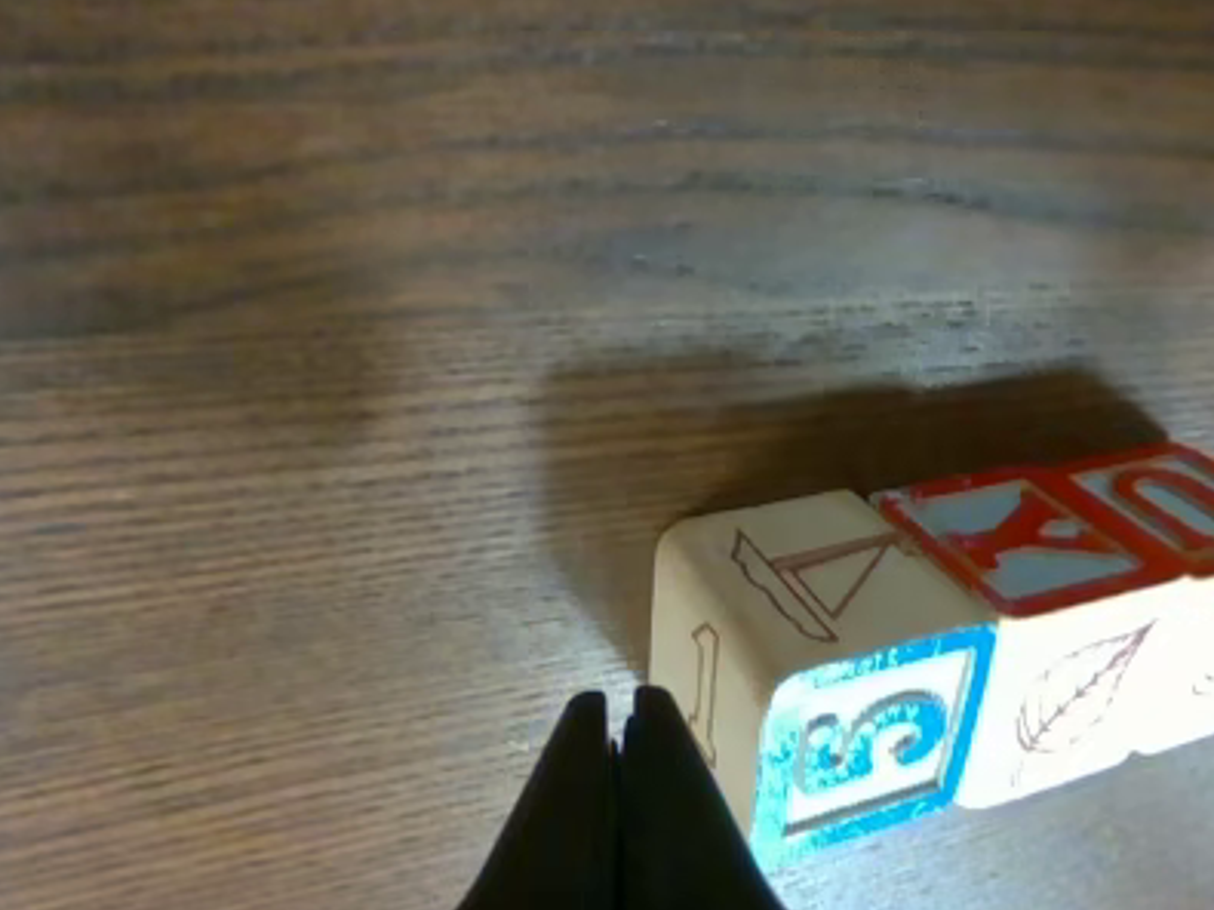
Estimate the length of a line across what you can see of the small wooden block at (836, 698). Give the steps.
Real size ~ 4.1 cm
Opposite edges: (773, 505), (877, 824)
Size in pixels = sqrt((877 - 773)**2 + (824 - 505)**2) = 336 px
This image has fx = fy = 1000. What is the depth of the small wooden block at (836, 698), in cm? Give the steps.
Depth = focal length * real size / size in pixels = 1000 * 4.1 / 336 = 12.2 cm
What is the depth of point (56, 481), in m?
0.10
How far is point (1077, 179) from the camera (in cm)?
13.2
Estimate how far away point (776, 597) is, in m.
0.12
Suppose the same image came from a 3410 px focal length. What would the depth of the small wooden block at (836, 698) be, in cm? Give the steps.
Depth = focal length * real size / size in pixels = 3410 * 4.1 / 336 = 41.6 cm
